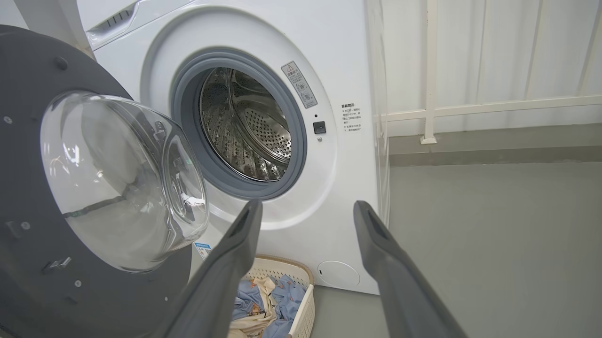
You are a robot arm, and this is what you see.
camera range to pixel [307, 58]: 35.0 cm
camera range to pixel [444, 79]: 99.3 cm
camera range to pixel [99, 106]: 30.0 cm
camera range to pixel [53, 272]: 20.8 cm
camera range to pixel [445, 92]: 101.6 cm
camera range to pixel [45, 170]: 22.9 cm
